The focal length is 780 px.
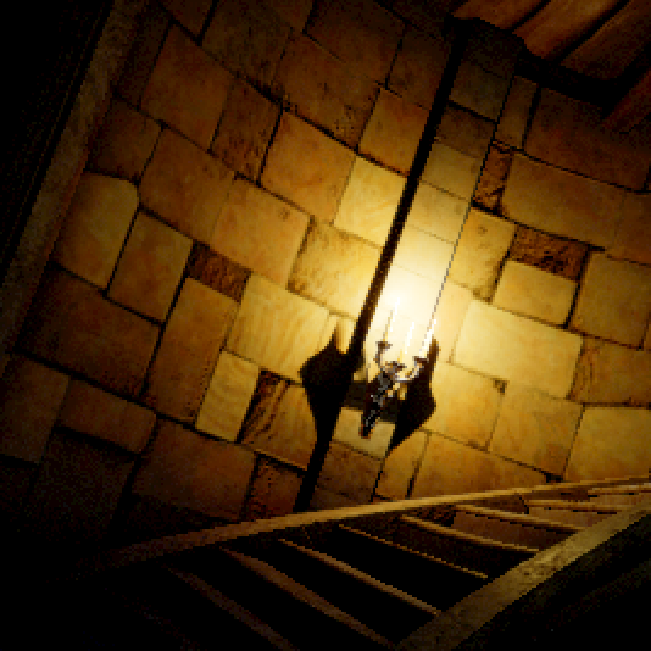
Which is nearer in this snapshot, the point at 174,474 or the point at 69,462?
the point at 69,462

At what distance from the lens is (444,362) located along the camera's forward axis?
22.2 ft

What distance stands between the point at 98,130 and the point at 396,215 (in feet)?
8.89

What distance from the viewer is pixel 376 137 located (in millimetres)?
6717

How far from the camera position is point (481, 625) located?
373 centimetres

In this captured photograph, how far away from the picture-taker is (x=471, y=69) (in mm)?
6973

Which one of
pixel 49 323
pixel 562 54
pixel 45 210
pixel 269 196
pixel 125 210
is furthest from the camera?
pixel 562 54

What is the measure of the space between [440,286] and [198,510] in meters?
2.66

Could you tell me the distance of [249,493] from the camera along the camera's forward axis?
19.8 feet

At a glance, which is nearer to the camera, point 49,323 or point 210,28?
point 49,323

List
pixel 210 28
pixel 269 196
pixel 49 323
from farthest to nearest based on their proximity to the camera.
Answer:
pixel 269 196, pixel 210 28, pixel 49 323

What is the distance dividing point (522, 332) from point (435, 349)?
75cm

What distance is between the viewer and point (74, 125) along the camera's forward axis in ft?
14.7

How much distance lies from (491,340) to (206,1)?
11.5 ft

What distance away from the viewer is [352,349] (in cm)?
643

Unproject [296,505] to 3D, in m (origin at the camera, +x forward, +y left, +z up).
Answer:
(6.19, 0.26, -1.43)

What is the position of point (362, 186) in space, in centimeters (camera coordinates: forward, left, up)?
(663, -24, 113)

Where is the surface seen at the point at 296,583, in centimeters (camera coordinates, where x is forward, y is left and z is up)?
(502, 21, -166)

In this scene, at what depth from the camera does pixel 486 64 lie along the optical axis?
23.1 feet

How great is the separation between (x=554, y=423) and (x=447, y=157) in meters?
2.33

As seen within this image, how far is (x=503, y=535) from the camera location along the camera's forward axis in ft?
17.4

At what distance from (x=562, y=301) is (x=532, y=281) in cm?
28
